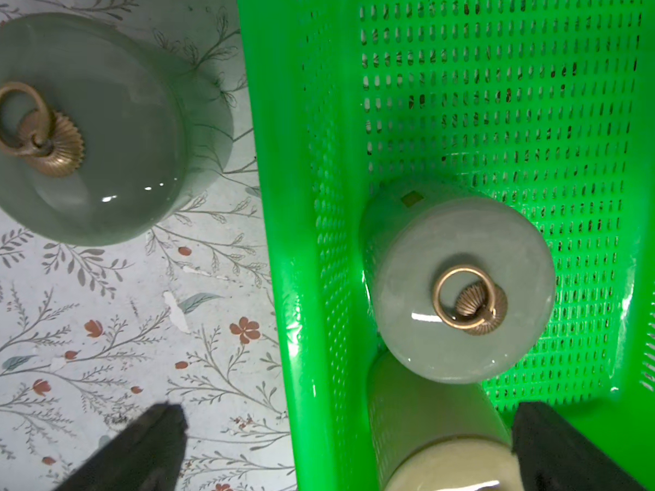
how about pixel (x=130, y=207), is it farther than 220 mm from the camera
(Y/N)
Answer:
N
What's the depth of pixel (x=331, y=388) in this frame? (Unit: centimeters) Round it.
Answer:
16 cm
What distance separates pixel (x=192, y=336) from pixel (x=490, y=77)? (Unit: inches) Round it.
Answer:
10 in
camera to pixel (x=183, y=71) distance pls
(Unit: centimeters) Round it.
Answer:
21 cm
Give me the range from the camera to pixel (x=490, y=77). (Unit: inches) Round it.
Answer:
8 in
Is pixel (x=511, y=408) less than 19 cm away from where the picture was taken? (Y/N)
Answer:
N
